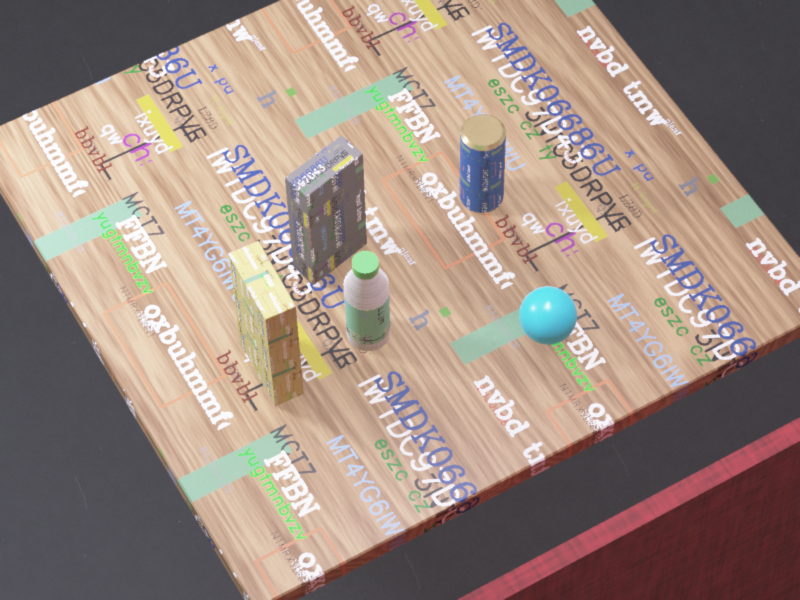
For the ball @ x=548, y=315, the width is 6 centimetres.
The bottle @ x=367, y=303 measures 5 centimetres across.
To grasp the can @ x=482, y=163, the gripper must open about 5 centimetres.
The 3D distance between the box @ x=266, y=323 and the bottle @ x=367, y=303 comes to 15 centimetres.
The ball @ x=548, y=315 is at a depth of 279 centimetres.
